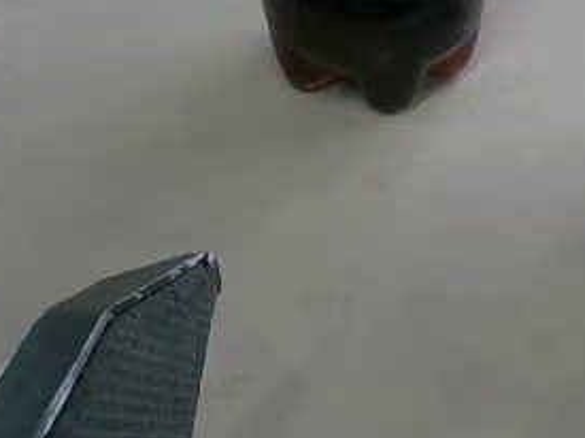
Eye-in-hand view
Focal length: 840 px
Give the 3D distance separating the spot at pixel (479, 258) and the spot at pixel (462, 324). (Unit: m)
0.019 m
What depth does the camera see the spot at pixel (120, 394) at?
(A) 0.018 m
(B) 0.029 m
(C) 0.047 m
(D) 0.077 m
(D)
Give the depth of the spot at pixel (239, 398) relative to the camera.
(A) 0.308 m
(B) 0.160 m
(B)
